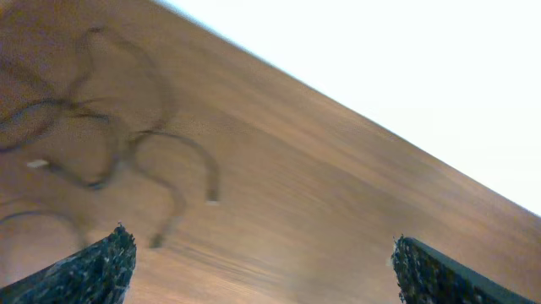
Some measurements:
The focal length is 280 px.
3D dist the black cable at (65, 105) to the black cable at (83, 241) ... 220 mm
